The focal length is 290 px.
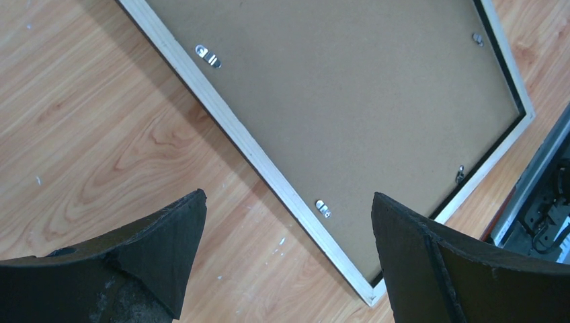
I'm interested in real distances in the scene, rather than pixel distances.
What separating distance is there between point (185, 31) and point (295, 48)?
0.096 m

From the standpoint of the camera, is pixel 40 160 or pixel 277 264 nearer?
pixel 40 160

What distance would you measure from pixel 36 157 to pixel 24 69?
7.2 cm

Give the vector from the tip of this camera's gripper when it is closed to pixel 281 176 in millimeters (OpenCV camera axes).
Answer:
(-7, -6, 111)

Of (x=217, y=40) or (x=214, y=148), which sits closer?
(x=217, y=40)

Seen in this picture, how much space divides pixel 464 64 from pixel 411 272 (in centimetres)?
32.9

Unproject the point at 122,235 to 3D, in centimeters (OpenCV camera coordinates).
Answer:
(-5.1, 2.2, 8.8)

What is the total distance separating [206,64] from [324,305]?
269 mm

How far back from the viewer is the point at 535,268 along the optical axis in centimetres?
6.0

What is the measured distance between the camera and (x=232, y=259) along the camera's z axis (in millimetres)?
285

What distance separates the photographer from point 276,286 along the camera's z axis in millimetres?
299

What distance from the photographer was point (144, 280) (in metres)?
0.086

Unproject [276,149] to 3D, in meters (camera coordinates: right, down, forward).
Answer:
(-0.012, -0.014, 0.264)

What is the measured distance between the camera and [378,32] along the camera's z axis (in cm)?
30.0

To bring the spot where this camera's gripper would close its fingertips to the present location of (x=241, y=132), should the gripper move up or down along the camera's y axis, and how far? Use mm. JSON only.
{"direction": "up", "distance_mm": 44}

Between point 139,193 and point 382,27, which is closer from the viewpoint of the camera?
point 139,193

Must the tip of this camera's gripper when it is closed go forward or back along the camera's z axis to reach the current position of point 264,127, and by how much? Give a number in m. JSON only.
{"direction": "forward", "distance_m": 0.109}

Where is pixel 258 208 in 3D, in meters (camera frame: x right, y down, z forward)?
(-0.032, 0.044, 0.293)

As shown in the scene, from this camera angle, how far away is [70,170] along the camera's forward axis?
24.3 centimetres

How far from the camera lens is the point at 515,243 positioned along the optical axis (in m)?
0.405

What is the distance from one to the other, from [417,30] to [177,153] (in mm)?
283

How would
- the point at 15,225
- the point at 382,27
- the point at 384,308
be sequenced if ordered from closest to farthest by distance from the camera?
the point at 15,225 < the point at 382,27 < the point at 384,308

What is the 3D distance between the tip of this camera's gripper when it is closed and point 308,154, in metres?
0.132

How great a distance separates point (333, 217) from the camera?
29.2 cm

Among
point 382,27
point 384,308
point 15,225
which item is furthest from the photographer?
point 384,308

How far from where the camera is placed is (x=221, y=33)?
24.0 cm

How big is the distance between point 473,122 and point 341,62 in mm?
194
